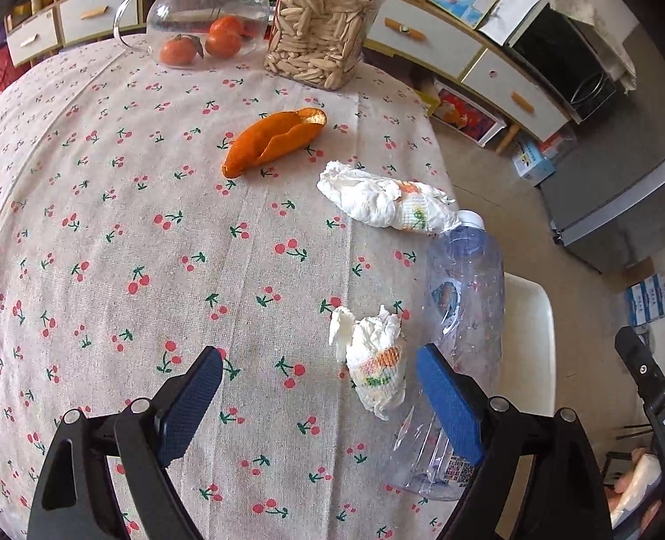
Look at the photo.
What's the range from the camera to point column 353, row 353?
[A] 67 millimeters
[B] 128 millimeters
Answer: B
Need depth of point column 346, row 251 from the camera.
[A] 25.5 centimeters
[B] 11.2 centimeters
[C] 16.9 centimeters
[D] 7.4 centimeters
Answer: C
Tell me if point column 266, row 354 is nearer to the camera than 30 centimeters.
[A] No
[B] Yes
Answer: B
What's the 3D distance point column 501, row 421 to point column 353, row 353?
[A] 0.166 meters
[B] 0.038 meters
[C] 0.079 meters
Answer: C
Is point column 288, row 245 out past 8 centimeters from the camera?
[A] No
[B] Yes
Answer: B
